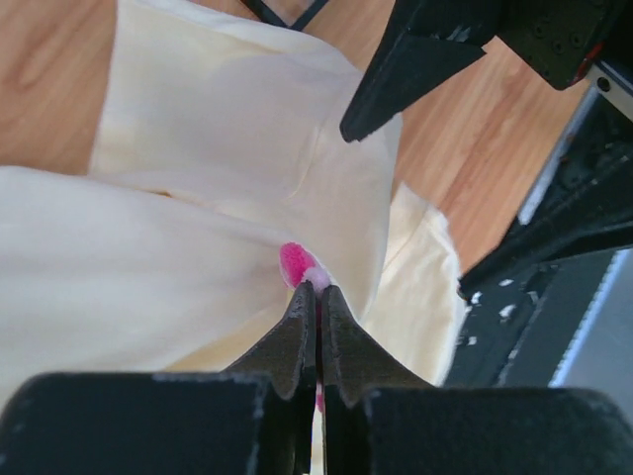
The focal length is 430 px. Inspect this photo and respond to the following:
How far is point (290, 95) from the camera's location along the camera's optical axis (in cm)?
29.0

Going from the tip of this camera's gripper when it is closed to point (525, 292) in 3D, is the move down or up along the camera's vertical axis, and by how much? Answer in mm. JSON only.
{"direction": "down", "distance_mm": 32}

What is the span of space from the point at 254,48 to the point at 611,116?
1.113 feet

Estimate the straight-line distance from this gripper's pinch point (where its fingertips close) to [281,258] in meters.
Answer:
0.022

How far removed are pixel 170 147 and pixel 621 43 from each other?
0.826 ft

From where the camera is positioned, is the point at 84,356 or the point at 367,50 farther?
the point at 367,50

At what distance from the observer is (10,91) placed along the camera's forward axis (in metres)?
0.270

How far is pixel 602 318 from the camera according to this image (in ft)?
1.350

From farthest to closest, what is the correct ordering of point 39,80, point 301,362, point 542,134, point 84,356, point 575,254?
1. point 542,134
2. point 39,80
3. point 84,356
4. point 575,254
5. point 301,362

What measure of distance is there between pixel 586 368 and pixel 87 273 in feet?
1.433

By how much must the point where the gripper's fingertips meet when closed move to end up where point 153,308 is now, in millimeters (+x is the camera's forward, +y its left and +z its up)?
(85, 90, -20)

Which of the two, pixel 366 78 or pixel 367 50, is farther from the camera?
pixel 367 50

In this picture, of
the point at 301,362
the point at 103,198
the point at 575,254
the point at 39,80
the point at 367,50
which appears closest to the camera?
the point at 301,362

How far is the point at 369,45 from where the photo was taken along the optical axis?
0.340 m

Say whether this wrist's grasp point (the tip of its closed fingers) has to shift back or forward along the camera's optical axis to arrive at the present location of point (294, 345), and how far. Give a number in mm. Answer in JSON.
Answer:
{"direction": "back", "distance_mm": 59}

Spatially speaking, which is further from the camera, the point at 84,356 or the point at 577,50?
the point at 84,356

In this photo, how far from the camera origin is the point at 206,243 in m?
0.250

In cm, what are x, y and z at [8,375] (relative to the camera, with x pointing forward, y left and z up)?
(20.8, 15.0, -6.7)

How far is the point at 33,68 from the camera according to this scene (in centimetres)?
27.3

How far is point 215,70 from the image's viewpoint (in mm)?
297

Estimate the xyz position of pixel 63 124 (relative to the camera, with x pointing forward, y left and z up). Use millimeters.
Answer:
(279, 164, 73)

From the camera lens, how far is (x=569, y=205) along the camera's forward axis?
0.384 feet

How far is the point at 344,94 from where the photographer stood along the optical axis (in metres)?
0.284

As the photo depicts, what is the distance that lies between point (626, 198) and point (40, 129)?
312mm

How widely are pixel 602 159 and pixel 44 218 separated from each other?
45.5 centimetres

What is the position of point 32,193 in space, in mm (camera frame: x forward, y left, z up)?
(245, 162, 25)

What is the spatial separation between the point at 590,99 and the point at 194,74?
36.4 cm
